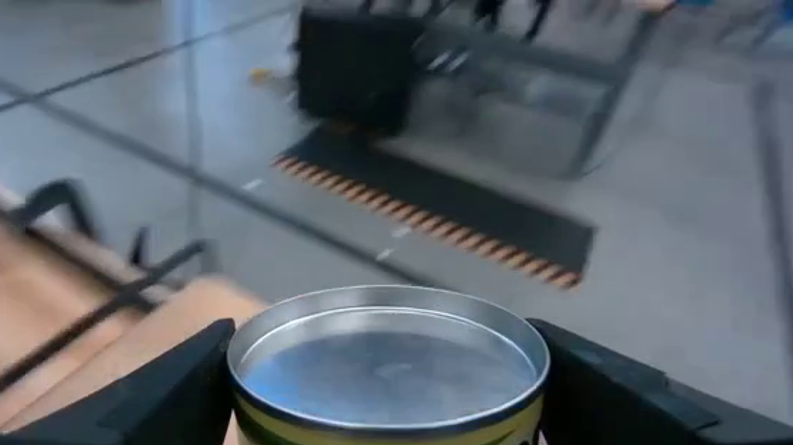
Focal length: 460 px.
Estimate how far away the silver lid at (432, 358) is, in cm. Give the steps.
True span ≈ 6.4 cm
Opposite edges: (229, 358), (548, 358)
Apparent span = 548 - 229 = 319 px
Depth = focal length × true span / apparent span = 460 × 6.4 / 319 = 9.2 cm
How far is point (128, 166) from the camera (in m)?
2.19
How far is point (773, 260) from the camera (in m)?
2.10
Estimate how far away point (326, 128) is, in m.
2.60
